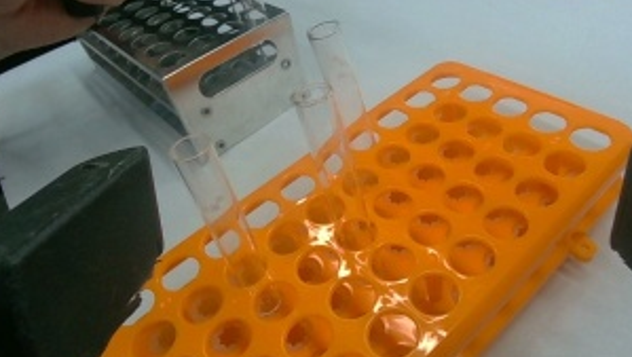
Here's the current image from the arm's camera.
The depth of the spot at pixel column 476, row 136 is 243 mm.
Along the optical axis, the spot at pixel column 110, row 60 is offset behind the spot at pixel column 499, row 328 by 209 mm.
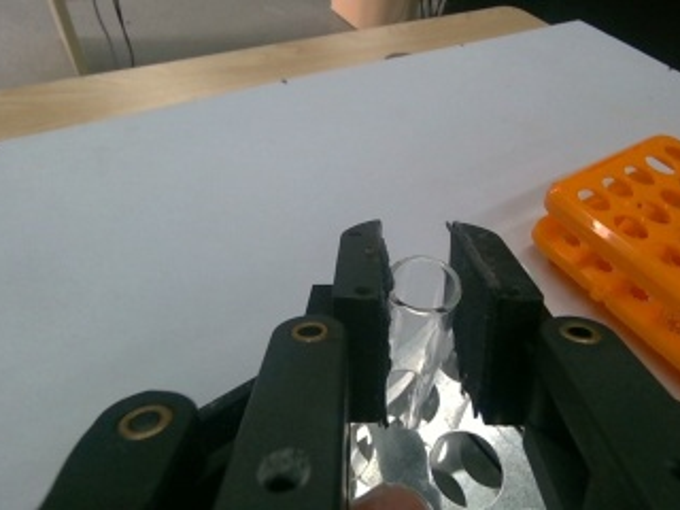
The depth of the spot at pixel column 90, row 60 is 1463 mm.
